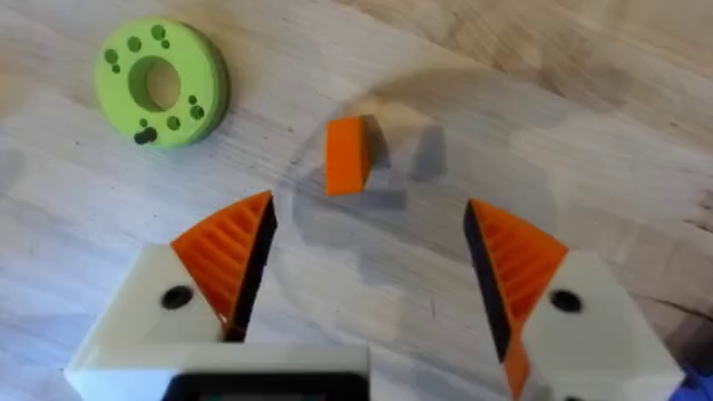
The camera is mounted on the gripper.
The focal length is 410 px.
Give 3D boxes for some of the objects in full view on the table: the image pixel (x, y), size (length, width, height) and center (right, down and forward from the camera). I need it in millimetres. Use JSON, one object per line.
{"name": "orange block", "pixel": [347, 162], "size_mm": [39, 23, 87], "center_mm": [-3, -32, 255]}
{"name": "green plastic ring", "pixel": [123, 65], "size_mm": [90, 83, 25], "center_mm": [-134, -81, 286]}

